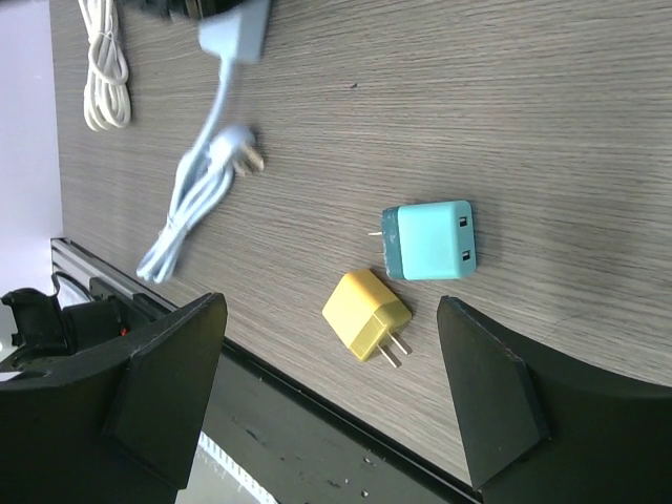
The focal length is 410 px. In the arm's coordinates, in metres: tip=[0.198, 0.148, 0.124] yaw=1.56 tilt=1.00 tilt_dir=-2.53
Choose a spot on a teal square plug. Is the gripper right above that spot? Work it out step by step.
Teal square plug: at (427, 236)
Going straight down, the gripper lands at: (441, 273)
Error right in the picture ≈ -0.008 m
Error up in the picture ≈ 0.018 m
Picture right, in the arm's axes = (cos(yaw), sin(yaw)) = (cos(1.56), sin(1.56)) = (0.011, 1.000)
Picture up, in the arm's axes = (-sin(yaw), cos(yaw)) = (-1.000, 0.011)
Move = error right × picture right + error up × picture up = -0.008 × (0.011, 1.000) + 0.018 × (-1.000, 0.011) = (-0.018, -0.008) m
New position = tip + move = (0.198, 0.148) + (-0.018, -0.008) = (0.180, 0.140) m
Length of the move = √((-0.018)² + (-0.008)²) = 0.01970 m
Lined up (within 0.02 m)? 0.01970 < 0.02, so yes
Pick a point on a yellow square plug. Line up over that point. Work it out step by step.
Yellow square plug: at (362, 310)
Going straight down, the gripper lands at: (441, 273)
Error right in the picture ≈ -0.051 m
Error up in the picture ≈ -0.029 m
Picture right, in the arm's axes = (cos(yaw), sin(yaw)) = (cos(1.56), sin(1.56)) = (0.011, 1.000)
Picture up, in the arm's axes = (-sin(yaw), cos(yaw)) = (-1.000, 0.011)
Move = error right × picture right + error up × picture up = -0.051 × (0.011, 1.000) + (-0.029) × (-1.000, 0.011) = (0.028, -0.051) m
New position = tip + move = (0.198, 0.148) + (0.028, -0.051) = (0.226, 0.097) m
Length of the move = √(0.028² + (-0.051)²) = 0.058 m
Already lined up (within 0.02 m)? 0.058 ≥ 0.02, so no
